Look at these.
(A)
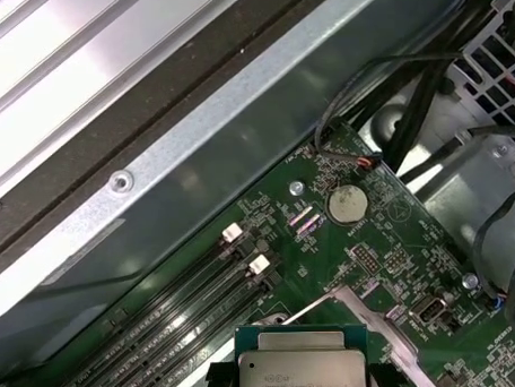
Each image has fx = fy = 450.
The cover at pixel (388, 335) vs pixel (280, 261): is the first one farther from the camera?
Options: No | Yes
No
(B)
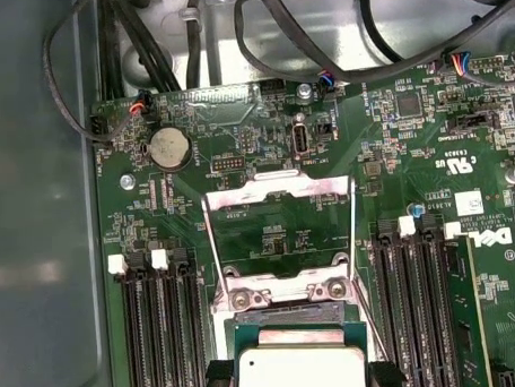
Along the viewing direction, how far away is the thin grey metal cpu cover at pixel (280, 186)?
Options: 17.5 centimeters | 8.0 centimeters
17.5 centimeters
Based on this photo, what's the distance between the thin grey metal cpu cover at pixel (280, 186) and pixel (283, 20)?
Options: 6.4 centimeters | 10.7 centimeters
6.4 centimeters
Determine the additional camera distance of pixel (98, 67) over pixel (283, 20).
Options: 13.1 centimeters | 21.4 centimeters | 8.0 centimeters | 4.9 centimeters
8.0 centimeters
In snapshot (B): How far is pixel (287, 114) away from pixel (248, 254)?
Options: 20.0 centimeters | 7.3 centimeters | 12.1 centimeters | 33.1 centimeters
7.3 centimeters
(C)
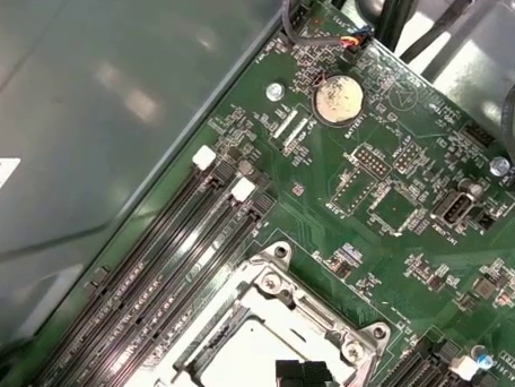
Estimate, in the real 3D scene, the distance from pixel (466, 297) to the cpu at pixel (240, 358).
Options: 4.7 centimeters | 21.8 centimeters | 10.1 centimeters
10.1 centimeters
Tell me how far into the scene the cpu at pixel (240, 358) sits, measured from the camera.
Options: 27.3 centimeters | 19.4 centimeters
19.4 centimeters
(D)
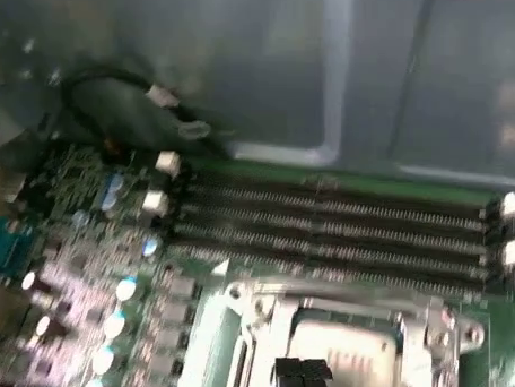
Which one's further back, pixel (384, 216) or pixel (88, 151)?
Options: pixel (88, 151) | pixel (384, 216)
pixel (88, 151)
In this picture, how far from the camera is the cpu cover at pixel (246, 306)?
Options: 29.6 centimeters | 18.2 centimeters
18.2 centimeters
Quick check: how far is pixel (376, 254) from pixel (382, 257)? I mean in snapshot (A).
0.3 centimeters
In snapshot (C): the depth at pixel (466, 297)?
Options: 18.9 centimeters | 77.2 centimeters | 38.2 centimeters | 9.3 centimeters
18.9 centimeters
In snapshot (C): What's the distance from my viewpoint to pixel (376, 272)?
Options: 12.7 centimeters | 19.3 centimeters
19.3 centimeters
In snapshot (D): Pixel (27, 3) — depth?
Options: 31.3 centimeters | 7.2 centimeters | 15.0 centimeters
15.0 centimeters
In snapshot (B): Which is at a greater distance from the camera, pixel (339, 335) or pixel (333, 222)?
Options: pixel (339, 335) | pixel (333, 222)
pixel (333, 222)
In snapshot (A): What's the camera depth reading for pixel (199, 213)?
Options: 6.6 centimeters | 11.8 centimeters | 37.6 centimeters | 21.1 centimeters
21.1 centimeters
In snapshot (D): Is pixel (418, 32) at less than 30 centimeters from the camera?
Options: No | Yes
Yes
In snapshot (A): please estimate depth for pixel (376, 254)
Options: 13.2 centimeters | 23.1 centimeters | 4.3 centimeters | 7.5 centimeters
23.1 centimeters
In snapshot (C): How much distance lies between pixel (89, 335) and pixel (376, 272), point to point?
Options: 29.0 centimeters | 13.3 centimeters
13.3 centimeters
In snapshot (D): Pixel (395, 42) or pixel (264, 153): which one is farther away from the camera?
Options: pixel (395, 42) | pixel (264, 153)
pixel (264, 153)
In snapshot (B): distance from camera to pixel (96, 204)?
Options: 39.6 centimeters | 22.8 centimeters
22.8 centimeters
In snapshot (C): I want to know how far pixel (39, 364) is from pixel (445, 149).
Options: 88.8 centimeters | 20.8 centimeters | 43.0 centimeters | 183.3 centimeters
20.8 centimeters
